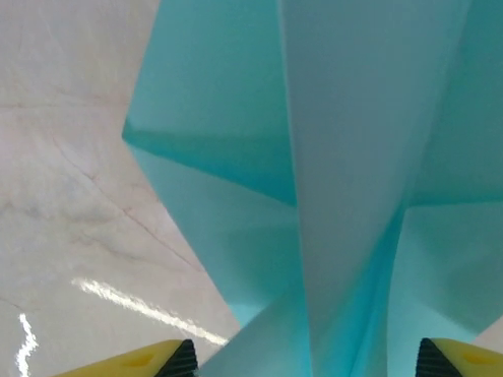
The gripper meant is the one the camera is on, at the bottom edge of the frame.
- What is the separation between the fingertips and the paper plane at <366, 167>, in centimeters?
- 4.6 centimeters
